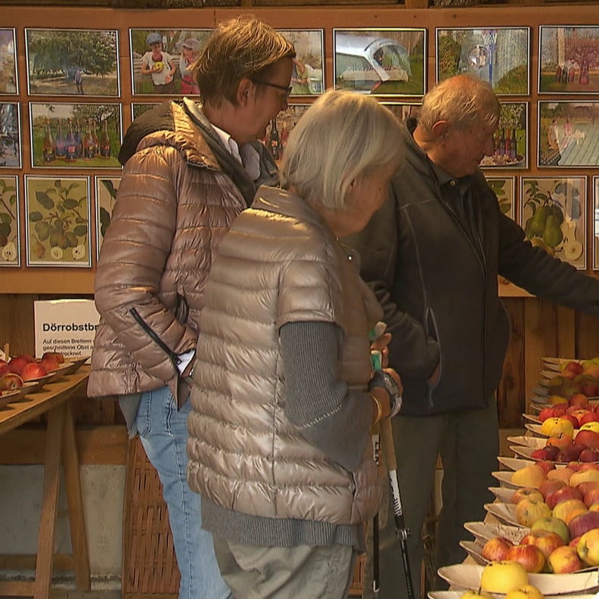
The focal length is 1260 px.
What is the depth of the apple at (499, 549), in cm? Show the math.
Endpoints: (482, 546), (513, 546)
Real size ~ 6.5 cm
Size in the image = 513 - 482 = 31 px
Distance = focal length * real size / size in the image = 1260 * 6.5 / 31 = 264.2 cm
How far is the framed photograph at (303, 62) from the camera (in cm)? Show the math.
Endpoints: (301, 29), (301, 95)
Real size ~ 27.4 cm
Size in the image = 95 - 29 = 66 px
Distance = focal length * real size / size in the image = 1260 * 27.4 / 66 = 523.1 cm
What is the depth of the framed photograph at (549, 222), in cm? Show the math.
Endpoints: (578, 176), (578, 269)
Real size ~ 38.0 cm
Size in the image = 269 - 176 = 93 px
Distance = focal length * real size / size in the image = 1260 * 38.0 / 93 = 514.8 cm
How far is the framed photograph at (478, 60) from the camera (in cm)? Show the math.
Endpoints: (436, 61), (530, 61)
Real size ~ 38.0 cm
Size in the image = 530 - 436 = 94 px
Distance = focal length * real size / size in the image = 1260 * 38.0 / 94 = 509.4 cm
